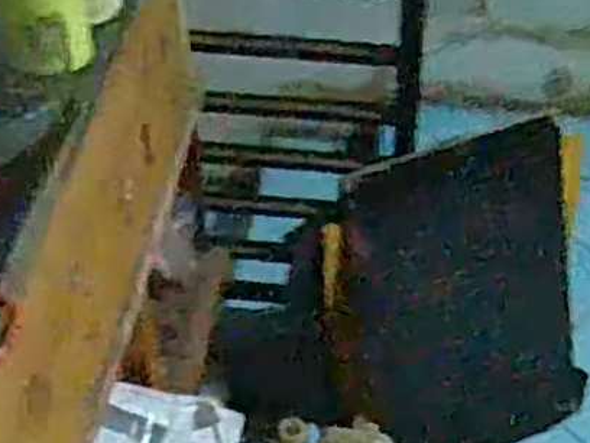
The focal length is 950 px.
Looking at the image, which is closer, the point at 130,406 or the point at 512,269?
the point at 130,406

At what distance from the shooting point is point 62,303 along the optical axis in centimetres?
76.3

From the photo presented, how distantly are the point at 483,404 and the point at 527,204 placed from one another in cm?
33.9

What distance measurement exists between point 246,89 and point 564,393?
2.454 feet

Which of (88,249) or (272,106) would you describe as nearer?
(88,249)

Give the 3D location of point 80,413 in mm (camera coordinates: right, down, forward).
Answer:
(-175, 156, 812)

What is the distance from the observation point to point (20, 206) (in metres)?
0.721

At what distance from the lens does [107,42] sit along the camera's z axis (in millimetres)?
878

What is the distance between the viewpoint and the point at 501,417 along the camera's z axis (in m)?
1.573

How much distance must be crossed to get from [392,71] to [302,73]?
0.138 m

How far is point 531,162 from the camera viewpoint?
5.057ft

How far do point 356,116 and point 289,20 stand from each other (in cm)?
17.6

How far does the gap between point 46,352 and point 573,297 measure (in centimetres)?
111.9

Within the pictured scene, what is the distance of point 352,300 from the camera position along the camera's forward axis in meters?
1.517

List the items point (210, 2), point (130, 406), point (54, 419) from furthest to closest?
1. point (210, 2)
2. point (130, 406)
3. point (54, 419)

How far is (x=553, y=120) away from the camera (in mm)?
1517

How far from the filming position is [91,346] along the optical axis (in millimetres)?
824

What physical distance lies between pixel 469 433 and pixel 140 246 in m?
0.797

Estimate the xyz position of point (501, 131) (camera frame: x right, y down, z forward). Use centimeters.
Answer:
(34.0, -14.9, 153.9)

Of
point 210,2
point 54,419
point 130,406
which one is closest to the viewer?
point 54,419

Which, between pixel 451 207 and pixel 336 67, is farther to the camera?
pixel 451 207

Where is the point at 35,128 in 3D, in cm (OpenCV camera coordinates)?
(-19.8, -7.3, 74.8)

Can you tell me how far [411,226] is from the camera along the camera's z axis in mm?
1536
